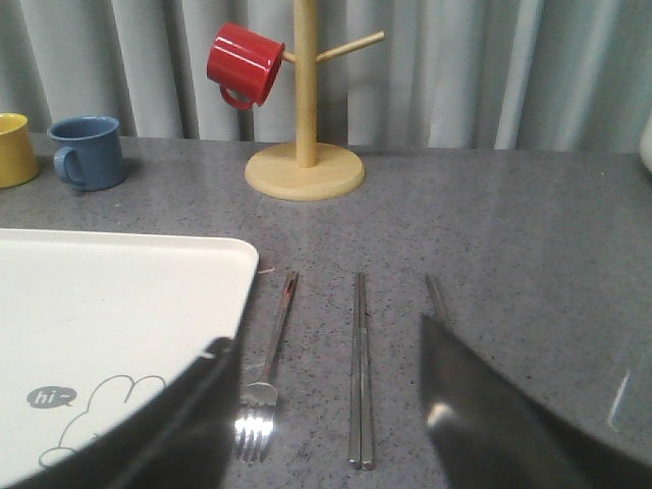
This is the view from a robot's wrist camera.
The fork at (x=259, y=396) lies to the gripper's left.
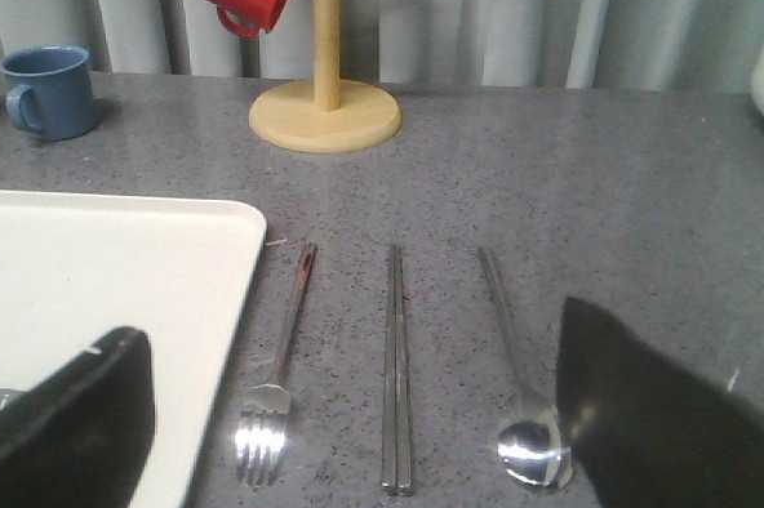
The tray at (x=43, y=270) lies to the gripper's left.
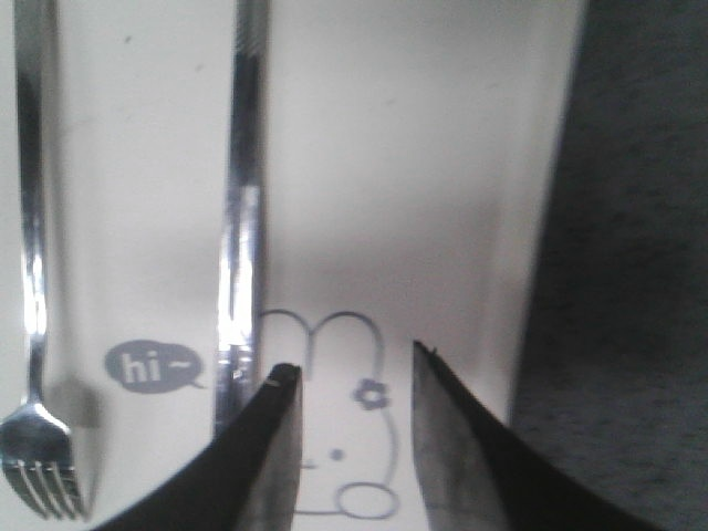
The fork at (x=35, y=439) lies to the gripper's left.
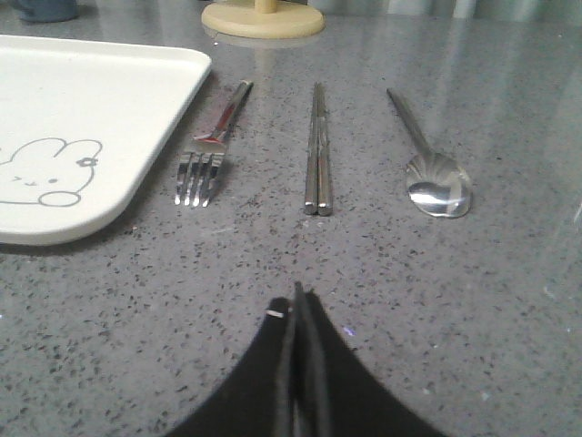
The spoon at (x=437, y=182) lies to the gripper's right.
